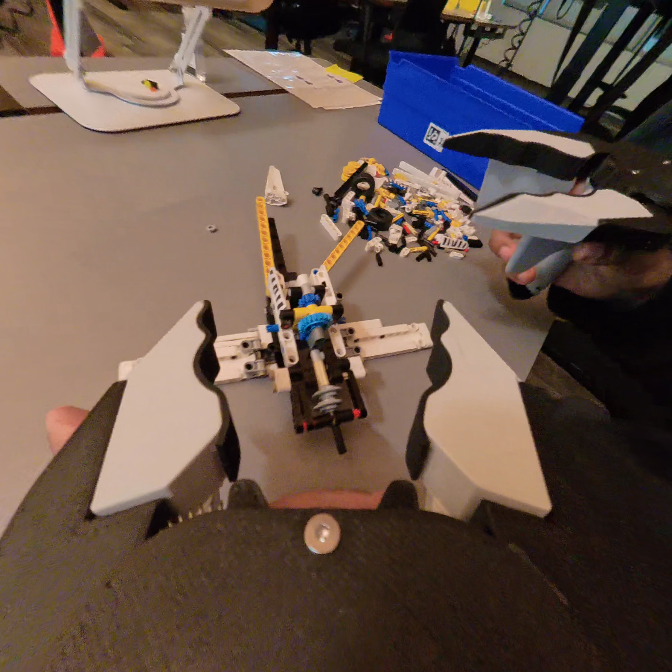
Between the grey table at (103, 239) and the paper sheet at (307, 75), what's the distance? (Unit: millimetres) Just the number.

633

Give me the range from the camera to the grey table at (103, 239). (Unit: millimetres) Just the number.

253

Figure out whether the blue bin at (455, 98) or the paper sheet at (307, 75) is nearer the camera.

blue bin

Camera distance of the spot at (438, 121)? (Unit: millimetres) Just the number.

487

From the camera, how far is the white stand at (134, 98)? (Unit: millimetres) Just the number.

391

